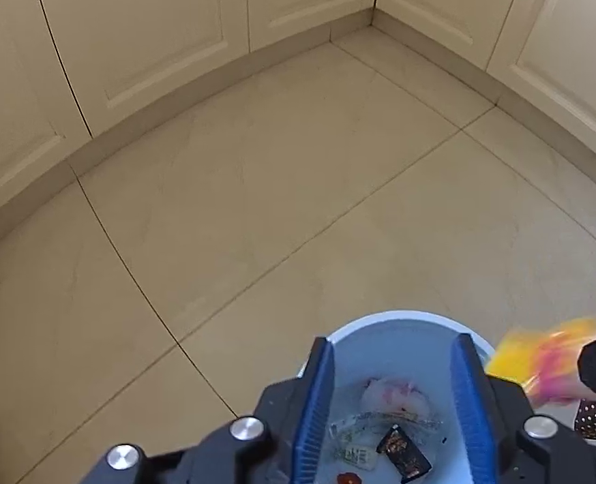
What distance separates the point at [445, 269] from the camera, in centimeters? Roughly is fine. 75
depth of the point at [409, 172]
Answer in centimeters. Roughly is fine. 87
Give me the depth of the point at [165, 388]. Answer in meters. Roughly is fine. 0.65
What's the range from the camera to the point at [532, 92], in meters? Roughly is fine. 0.86
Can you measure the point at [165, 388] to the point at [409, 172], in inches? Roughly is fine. 25
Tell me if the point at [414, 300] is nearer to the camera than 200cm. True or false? true
